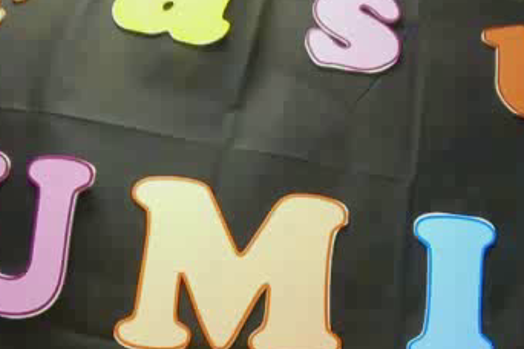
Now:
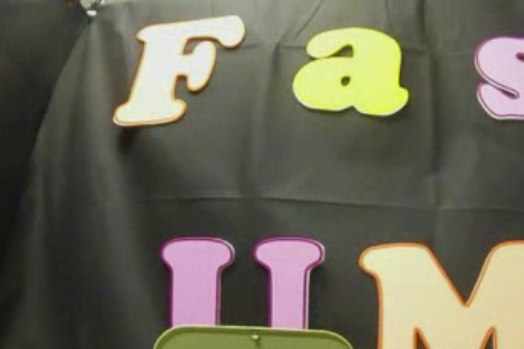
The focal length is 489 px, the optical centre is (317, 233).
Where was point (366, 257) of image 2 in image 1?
[141, 188]
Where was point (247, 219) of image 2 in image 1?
[29, 133]
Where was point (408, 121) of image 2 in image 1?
[222, 54]
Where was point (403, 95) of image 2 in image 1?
[224, 27]
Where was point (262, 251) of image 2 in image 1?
[36, 168]
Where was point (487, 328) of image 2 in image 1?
[261, 284]
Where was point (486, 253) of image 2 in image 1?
[273, 202]
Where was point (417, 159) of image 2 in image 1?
[221, 94]
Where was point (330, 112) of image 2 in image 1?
[142, 34]
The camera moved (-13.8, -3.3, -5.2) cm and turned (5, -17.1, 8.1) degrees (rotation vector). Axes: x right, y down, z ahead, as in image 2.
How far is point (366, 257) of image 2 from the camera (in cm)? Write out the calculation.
In image 1: (141, 188)
Lens distortion: too large to triangulate
Depth: about 81.5 cm
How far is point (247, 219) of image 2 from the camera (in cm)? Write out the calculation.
In image 1: (29, 133)
Lens distortion: too large to triangulate
Depth: about 85.6 cm
